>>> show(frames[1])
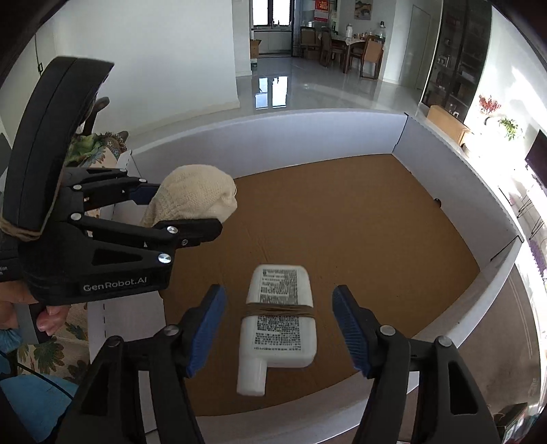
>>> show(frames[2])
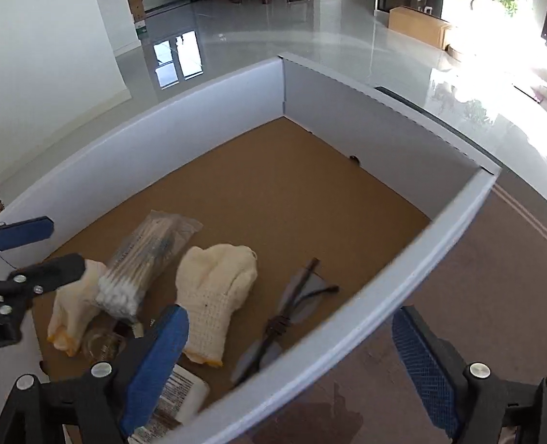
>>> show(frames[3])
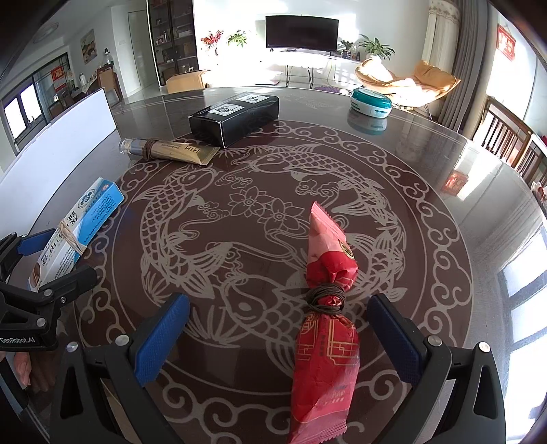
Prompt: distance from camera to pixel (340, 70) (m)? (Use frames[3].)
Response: 1.832 metres.

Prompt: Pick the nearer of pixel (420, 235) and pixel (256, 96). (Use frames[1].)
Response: Pixel (420, 235).

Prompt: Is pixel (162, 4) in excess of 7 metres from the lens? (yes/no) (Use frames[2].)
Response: No.

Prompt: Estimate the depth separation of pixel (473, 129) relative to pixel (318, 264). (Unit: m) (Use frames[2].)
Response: 1.014 metres.

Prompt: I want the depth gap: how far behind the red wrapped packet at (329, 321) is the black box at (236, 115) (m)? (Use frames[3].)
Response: 0.112 metres.

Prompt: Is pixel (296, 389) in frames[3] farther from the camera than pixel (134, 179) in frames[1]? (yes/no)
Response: No.

